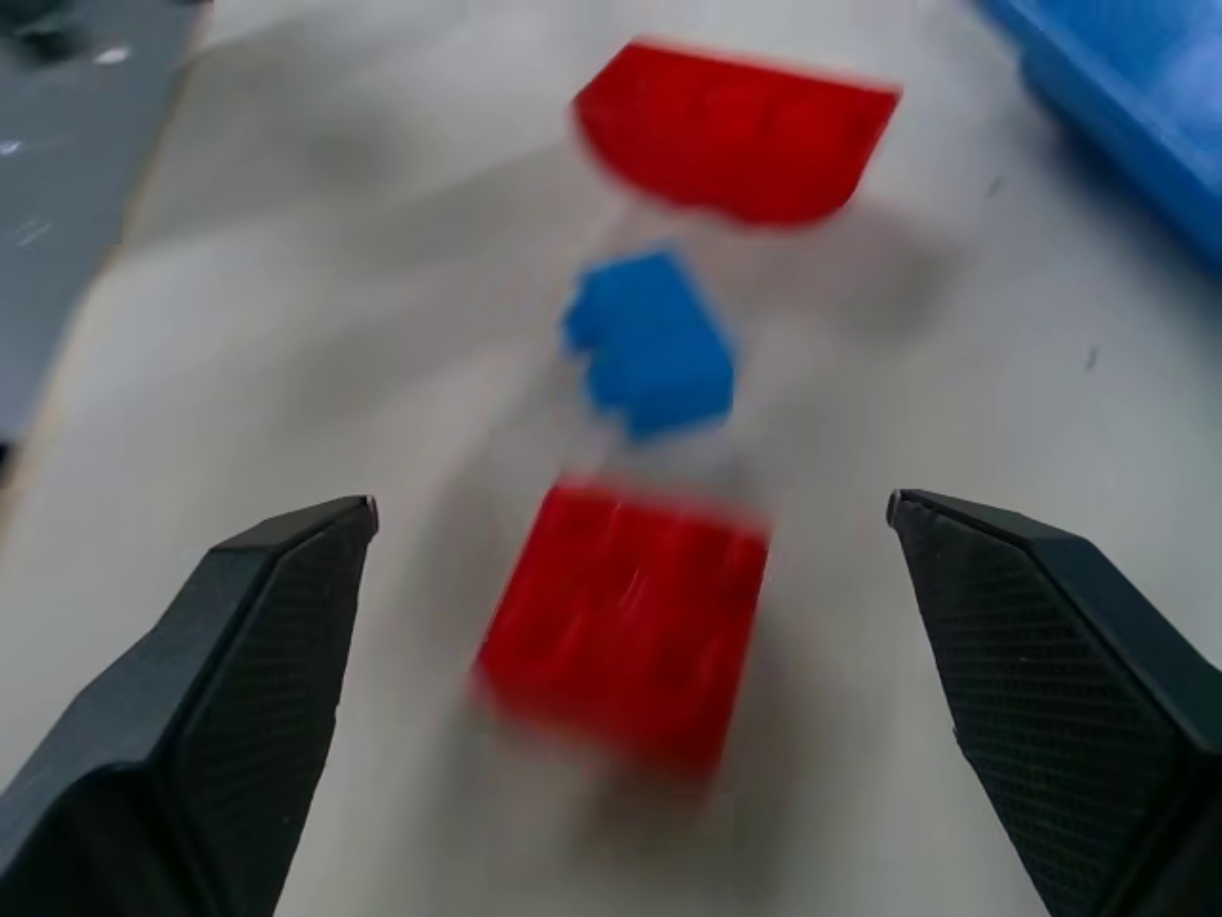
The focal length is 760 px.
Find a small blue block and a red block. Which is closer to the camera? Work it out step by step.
Small blue block: pixel (655, 344), depth ≈ 12.6 cm
Red block: pixel (617, 639), depth ≈ 9.4 cm
Compare the depths: 9.4 < 12.6
Answer: red block
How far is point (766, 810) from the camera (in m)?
0.097
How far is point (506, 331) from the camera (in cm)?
15.5
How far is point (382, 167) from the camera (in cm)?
19.0
